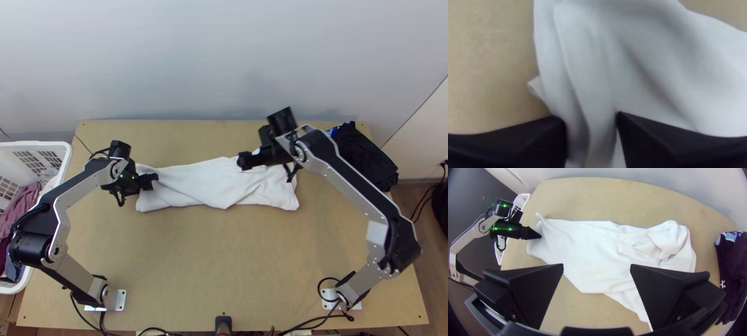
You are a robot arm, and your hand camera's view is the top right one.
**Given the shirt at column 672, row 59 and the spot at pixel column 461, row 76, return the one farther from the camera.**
the shirt at column 672, row 59

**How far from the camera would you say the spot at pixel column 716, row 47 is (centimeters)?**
12.1 cm

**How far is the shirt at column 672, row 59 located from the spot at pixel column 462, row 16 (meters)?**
0.130 m

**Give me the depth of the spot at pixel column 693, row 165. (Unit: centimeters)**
3.8 cm

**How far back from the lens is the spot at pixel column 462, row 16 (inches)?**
3.1 in

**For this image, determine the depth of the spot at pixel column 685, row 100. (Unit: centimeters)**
11.8 cm

